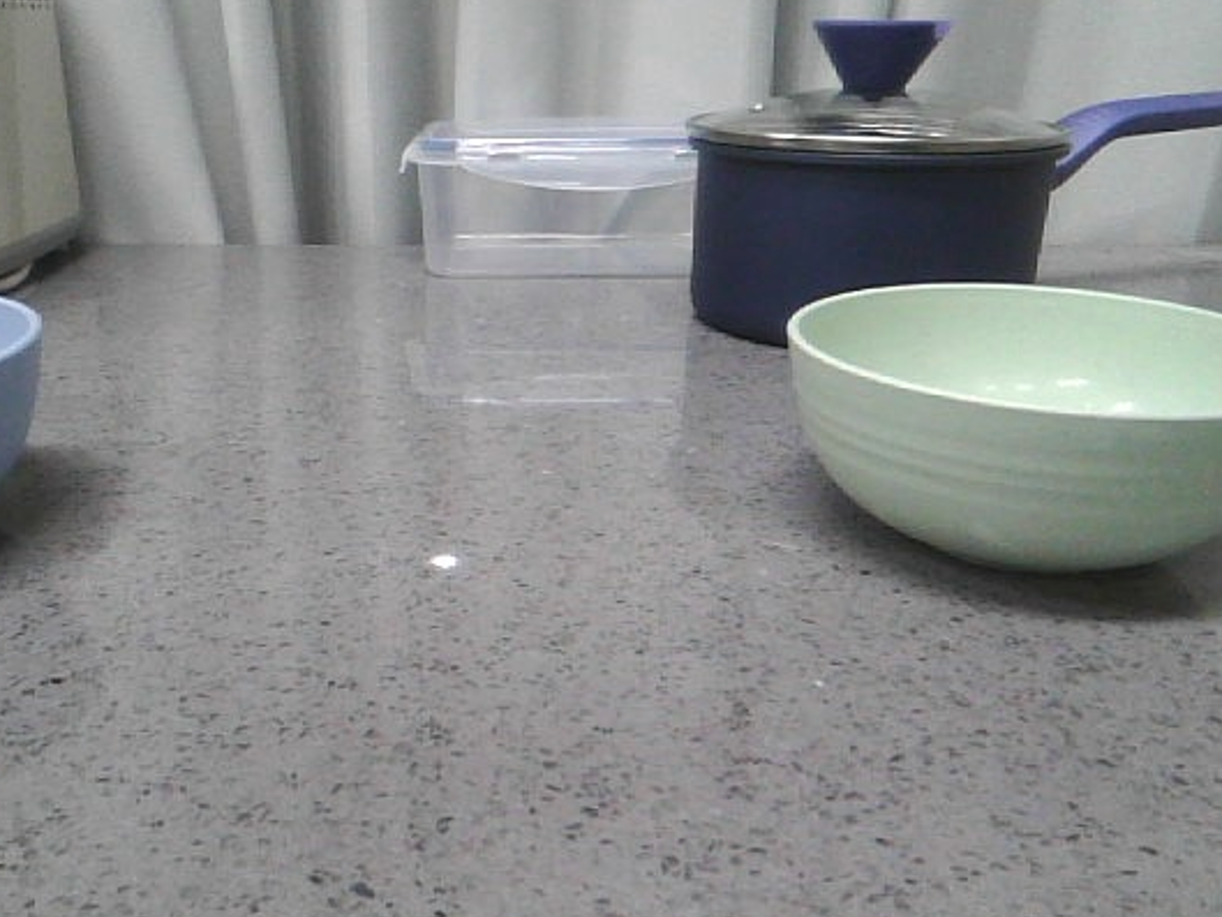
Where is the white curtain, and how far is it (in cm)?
(211, 116), 78.9 cm
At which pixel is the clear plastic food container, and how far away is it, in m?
(574, 199), 0.817 m
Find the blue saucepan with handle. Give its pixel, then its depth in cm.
(842, 188), 47.3 cm
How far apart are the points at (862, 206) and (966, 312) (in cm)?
12.2
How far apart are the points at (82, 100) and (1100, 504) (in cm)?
66.2
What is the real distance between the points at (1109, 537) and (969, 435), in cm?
4.2
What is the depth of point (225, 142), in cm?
79.6
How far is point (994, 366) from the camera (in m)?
0.37
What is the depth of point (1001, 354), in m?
0.37
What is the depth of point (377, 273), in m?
0.78
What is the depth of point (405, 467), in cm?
24.6
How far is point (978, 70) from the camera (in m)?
0.74
